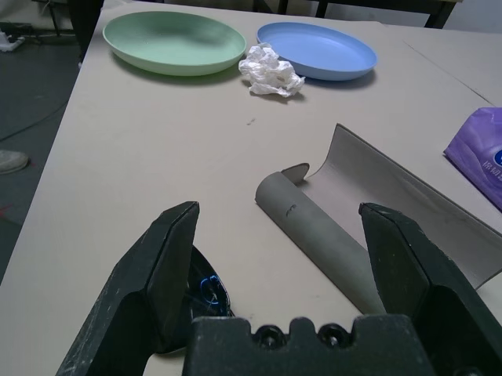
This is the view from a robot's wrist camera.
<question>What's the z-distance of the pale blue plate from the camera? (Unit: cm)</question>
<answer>About 50 cm.</answer>
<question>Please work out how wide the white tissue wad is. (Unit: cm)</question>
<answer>About 7 cm.</answer>
